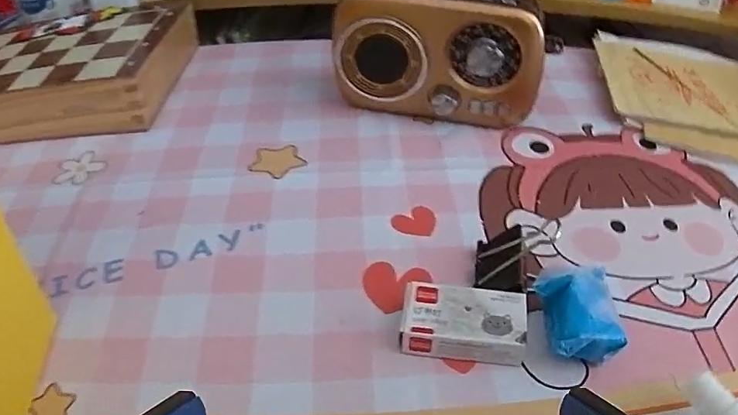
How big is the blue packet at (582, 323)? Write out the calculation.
Real size ≈ 4.4 cm
Edges: (568, 270), (593, 364)
Size in pixels = sqrt((593 - 568)^2 + (364 - 270)^2) = 97 px
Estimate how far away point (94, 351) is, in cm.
25.1
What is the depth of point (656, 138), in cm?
37.9
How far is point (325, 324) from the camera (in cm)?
26.7
